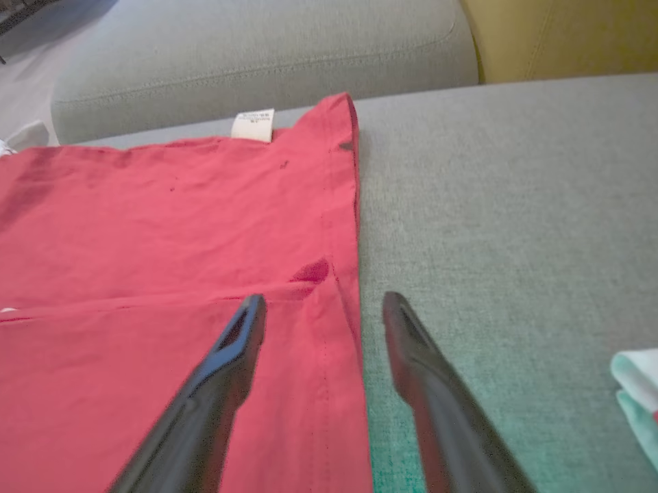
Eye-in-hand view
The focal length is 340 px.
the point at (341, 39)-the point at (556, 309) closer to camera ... point at (556, 309)
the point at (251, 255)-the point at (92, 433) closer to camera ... point at (92, 433)
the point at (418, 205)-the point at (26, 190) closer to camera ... point at (418, 205)
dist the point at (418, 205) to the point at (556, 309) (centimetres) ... 7.4
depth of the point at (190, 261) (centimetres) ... 16.3
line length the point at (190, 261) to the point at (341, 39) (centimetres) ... 32.2
